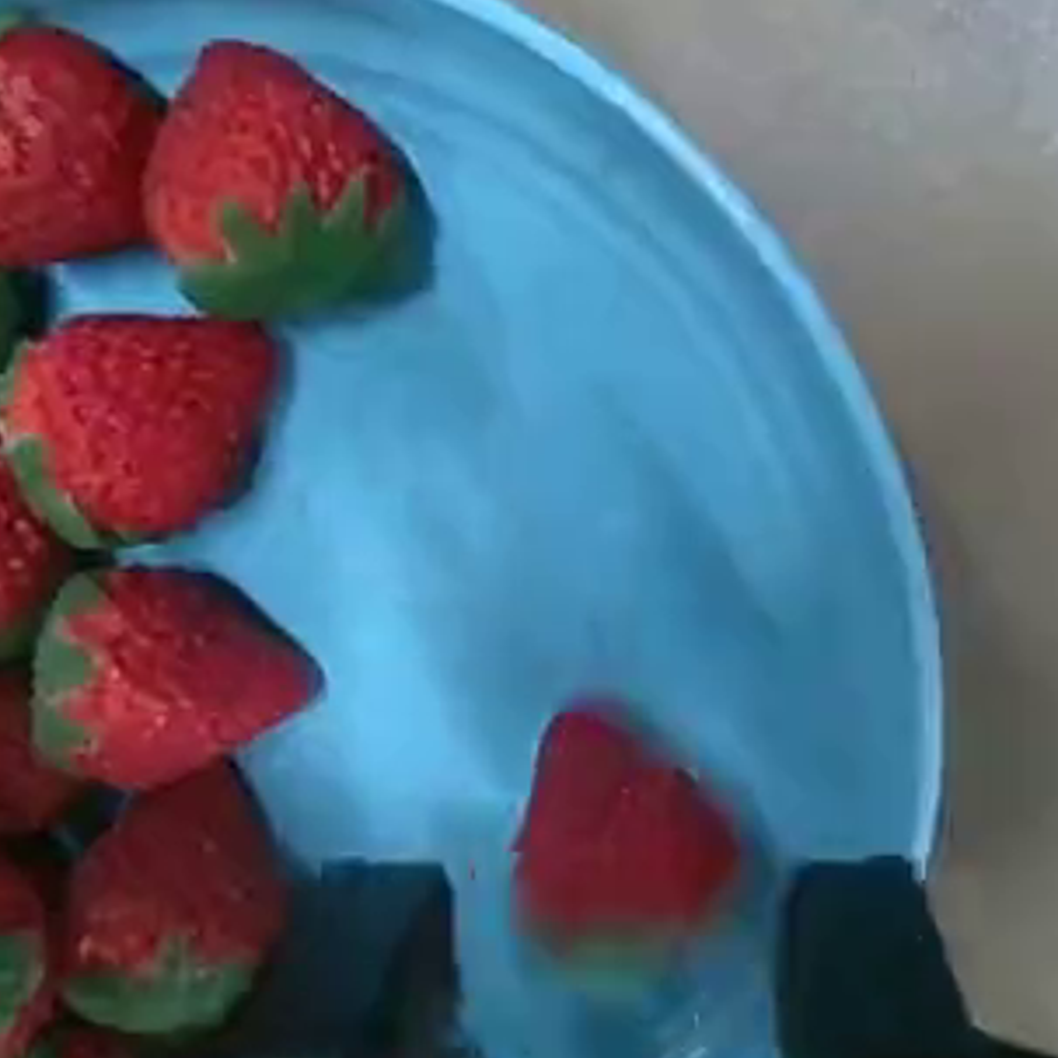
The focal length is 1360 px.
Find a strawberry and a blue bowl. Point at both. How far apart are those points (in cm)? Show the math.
Strawberry: at (274, 183), depth ≈ 16.0 cm
Blue bowl: at (595, 469), depth ≈ 18.8 cm
Gap across the image ≈ 4.9 cm
Depth gap = 18.8 - 16.0 = 2.8 cm
Straight-line distance = sqrt(gap across the image^2 + depth gap^2) = sqrt(4.9^2 + 2.8^2) = 5.6 cm
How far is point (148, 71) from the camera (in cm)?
17.8
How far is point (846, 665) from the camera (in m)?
0.179
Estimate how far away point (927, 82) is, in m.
0.175
